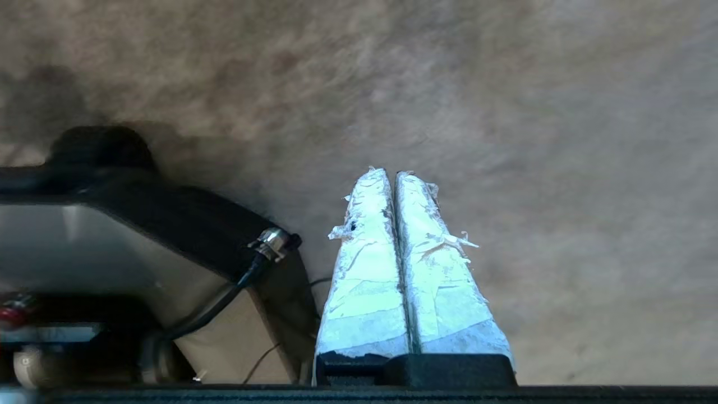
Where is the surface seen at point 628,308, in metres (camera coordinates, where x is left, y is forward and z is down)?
(-0.521, 0.700, 0.202)

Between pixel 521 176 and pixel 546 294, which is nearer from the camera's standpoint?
pixel 521 176

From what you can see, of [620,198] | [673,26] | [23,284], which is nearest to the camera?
[23,284]

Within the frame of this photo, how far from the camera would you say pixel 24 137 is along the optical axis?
516mm

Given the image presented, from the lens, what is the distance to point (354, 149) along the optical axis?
0.528 m

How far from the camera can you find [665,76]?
489 millimetres

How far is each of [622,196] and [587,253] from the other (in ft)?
0.377

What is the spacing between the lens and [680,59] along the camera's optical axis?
47.9 centimetres

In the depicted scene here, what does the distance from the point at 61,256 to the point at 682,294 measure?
0.955 meters

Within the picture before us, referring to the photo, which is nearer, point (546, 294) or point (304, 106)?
point (304, 106)

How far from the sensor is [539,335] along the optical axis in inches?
28.77

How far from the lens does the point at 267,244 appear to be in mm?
362

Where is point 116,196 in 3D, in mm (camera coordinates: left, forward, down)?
(207, 305, -7)

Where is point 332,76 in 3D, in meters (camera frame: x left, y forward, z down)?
(0.037, 0.481, -0.170)

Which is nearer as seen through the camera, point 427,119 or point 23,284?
point 23,284

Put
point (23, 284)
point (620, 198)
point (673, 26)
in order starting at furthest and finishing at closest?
point (620, 198), point (673, 26), point (23, 284)

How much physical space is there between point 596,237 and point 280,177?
1.763ft

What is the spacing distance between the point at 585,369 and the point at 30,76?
111.2cm

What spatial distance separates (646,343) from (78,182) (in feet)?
3.263

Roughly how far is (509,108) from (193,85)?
0.433 m

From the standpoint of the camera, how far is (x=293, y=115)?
505 millimetres

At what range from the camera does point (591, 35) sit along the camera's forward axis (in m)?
0.463

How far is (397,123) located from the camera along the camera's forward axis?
51.2 cm
